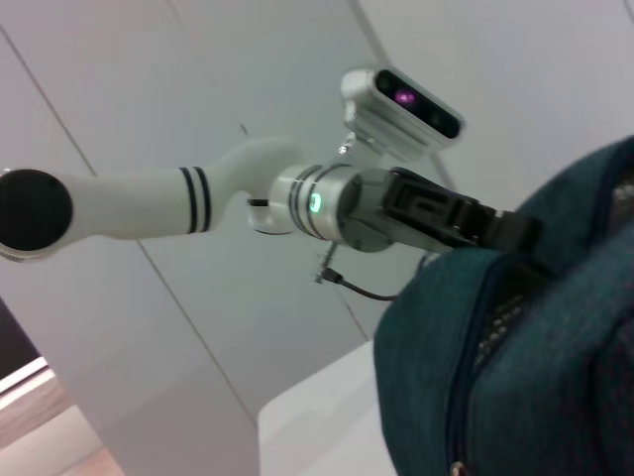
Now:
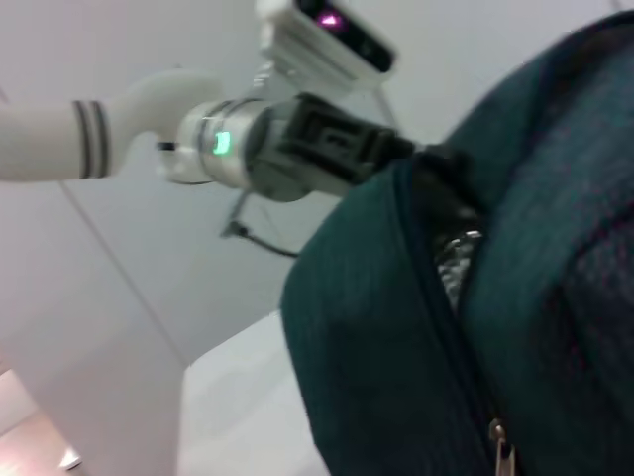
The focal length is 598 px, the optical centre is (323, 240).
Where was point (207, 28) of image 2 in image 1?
[272, 89]
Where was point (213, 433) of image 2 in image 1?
[291, 466]
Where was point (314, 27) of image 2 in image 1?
[391, 104]
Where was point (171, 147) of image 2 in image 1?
[262, 203]
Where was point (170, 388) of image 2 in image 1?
[228, 429]
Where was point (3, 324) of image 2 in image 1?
[76, 363]
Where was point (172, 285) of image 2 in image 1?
[233, 328]
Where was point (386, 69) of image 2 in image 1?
[453, 136]
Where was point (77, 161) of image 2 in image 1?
[186, 219]
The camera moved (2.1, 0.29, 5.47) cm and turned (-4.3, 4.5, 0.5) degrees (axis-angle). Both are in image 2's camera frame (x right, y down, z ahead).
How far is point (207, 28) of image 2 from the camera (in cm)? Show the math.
Match in image 1: (272, 89)
Lens distortion: small
With the camera's turn undone = (272, 89) rotated by (4.3, -4.5, -0.5) degrees = (221, 39)
Parallax in x = 221 - 207 = 14 px
Pixels from centre = 221 - 323 = -102 px
Depth = (focal length * move right - pixels from centre * move ahead) / parallax = (598 * 2.1 - (-102) * 5.47) / 14 = (1255.8 - (-557.94)) / 14 = 1813.74 / 14 = 129.6 cm
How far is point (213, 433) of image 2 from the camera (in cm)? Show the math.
Match in image 1: (291, 466)
Lens distortion: small
With the camera's turn undone = (291, 466) rotated by (4.3, -4.5, -0.5) degrees = (247, 418)
Parallax in x = 247 - 213 = 34 px
Pixels from centre = 247 - 323 = -76 px
Depth = (focal length * move right - pixels from centre * move ahead) / parallax = (598 * 2.1 - (-76) * 5.47) / 34 = (1255.8 - (-415.72)) / 34 = 1671.52 / 34 = 49.2 cm
